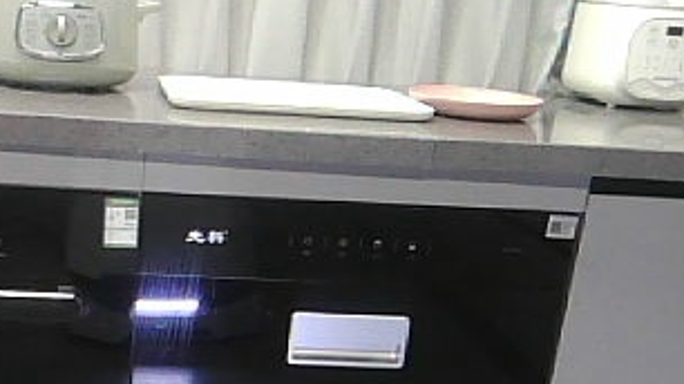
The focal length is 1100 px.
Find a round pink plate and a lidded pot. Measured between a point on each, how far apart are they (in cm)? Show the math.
Round pink plate: pixel (479, 103), depth ≈ 155.4 cm
Lidded pot: pixel (57, 36), depth ≈ 148.0 cm
Gap across the image ≈ 58.8 cm
Depth gap = 155.4 - 148.0 = 7.4 cm
Total distance = sqrt(gap across the image^2 + depth gap^2) = sqrt(58.8^2 + 7.4^2) = 59.3 cm
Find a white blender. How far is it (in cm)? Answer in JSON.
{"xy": [647, 1], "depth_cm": 179.5}
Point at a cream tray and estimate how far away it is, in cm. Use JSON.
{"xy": [296, 99], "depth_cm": 162.5}
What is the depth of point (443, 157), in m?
1.398
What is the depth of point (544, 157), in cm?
141.3
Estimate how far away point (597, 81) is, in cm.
185.5
